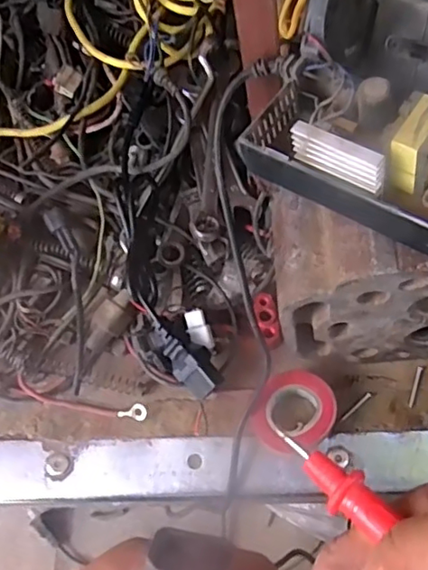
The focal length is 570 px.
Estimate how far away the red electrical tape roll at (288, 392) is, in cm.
41.5
